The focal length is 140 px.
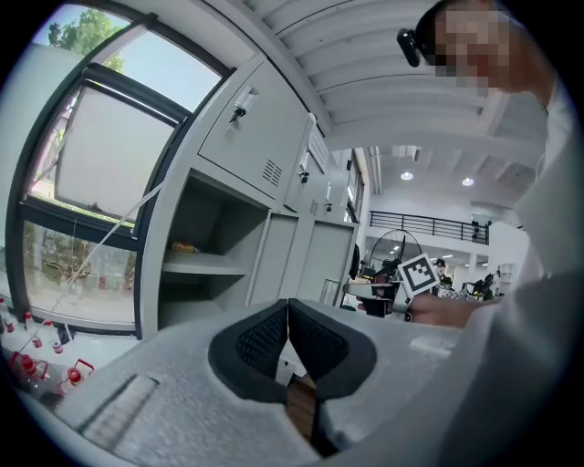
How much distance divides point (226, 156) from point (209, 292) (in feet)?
1.93

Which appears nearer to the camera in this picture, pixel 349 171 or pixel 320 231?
pixel 320 231

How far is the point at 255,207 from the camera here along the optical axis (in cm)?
49.0

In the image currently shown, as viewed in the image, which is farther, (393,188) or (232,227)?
(393,188)

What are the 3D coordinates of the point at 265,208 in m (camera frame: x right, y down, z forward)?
(-0.074, -0.073, 0.415)

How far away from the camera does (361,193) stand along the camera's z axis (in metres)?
5.07

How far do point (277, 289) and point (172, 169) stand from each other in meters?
0.38

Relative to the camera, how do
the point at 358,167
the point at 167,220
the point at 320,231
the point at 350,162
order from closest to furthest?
the point at 167,220
the point at 320,231
the point at 350,162
the point at 358,167

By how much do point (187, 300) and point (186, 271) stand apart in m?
0.30

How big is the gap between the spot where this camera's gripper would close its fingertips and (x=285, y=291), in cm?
27.2

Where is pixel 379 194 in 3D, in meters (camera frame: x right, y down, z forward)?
(3.806, -1.599, 5.199)

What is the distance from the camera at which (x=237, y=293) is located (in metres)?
0.45

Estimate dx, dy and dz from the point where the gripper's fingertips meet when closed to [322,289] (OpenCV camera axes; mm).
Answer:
(76, 97, 228)

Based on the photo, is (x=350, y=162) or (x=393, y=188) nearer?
(x=350, y=162)

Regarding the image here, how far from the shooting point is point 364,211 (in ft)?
16.73

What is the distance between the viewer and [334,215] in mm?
861

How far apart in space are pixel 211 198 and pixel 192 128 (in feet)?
1.48

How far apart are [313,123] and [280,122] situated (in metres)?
0.23

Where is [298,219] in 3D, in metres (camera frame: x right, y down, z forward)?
(0.024, -0.035, 0.382)

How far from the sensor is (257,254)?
0.40 meters

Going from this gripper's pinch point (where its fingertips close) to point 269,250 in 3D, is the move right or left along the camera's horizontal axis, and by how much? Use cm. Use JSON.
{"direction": "left", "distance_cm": 7.0}

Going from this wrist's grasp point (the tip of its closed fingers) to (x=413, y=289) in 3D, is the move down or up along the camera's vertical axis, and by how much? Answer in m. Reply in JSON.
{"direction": "down", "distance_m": 0.053}

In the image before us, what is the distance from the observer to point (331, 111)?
132.5 centimetres

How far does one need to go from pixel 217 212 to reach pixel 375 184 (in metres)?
6.12

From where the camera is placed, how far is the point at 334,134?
1493 mm

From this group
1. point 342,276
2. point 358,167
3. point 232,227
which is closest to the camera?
point 342,276

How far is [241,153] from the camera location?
0.30 meters
